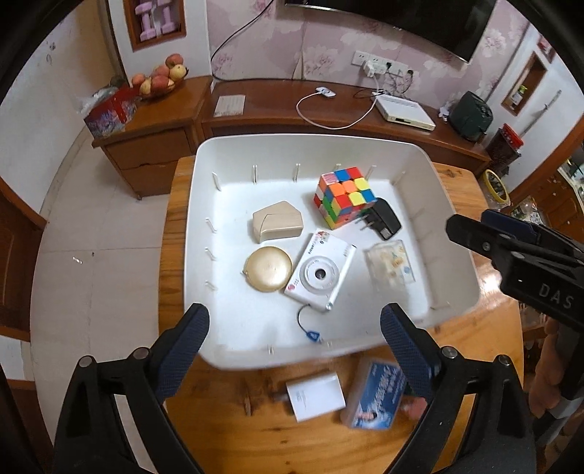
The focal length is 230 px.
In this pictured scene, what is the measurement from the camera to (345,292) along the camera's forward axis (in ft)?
0.851

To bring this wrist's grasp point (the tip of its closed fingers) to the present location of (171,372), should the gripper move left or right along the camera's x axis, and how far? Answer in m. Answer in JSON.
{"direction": "left", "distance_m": 0.046}

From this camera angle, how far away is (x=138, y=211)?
957 millimetres

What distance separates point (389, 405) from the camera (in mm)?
180

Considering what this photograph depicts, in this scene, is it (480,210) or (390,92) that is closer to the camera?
(480,210)

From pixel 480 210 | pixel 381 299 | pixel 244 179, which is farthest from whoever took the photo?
pixel 480 210

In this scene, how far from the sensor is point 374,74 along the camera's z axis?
908mm

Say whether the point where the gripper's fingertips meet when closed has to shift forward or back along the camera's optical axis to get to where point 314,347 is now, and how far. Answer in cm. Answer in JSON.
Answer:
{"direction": "forward", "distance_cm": 7.1}

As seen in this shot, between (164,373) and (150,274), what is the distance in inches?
38.70

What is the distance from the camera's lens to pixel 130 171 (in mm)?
779

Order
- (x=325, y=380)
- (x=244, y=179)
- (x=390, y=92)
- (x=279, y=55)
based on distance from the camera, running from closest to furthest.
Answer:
(x=325, y=380) < (x=244, y=179) < (x=279, y=55) < (x=390, y=92)

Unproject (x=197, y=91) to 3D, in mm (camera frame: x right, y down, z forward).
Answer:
(-384, -612, 689)

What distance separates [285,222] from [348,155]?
0.420ft

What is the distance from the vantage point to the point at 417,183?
0.938ft

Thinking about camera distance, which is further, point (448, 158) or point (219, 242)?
point (448, 158)

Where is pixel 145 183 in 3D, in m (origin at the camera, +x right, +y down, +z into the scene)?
(-0.711, -0.294, 0.888)

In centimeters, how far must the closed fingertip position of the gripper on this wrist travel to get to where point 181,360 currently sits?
7.3

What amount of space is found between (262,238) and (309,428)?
23.6 centimetres

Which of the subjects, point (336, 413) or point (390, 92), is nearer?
point (336, 413)

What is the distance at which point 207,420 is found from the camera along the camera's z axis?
0.600 ft

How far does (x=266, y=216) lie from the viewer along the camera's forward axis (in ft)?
0.856

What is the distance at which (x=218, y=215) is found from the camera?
0.921ft

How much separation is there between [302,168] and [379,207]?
117 millimetres

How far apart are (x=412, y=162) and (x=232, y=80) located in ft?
3.572

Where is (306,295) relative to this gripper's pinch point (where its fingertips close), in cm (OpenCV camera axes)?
(1.5, 2.0, 10.3)

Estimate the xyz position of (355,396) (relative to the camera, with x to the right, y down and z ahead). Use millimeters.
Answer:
(66, 161, 191)
